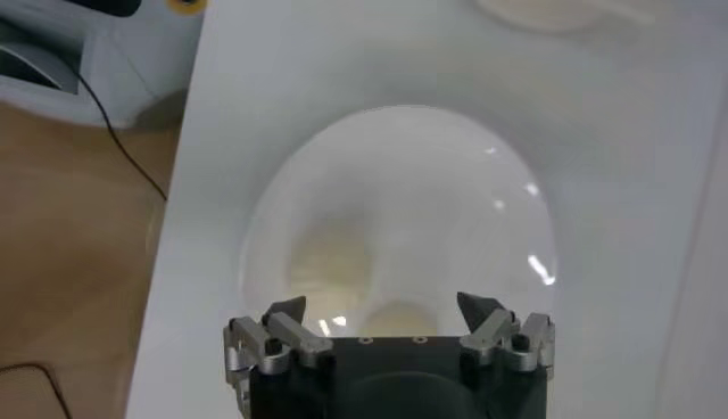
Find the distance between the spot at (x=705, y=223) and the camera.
around 44.4 cm
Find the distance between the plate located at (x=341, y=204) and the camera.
around 34.5 cm
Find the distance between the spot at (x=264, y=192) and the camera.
around 31.5 cm
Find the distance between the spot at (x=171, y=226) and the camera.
around 31.8 cm
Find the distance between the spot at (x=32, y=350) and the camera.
around 91.2 cm
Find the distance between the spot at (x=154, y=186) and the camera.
around 94.5 cm
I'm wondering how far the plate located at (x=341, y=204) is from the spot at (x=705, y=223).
around 43.7 cm
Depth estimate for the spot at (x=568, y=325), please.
around 41.6 cm
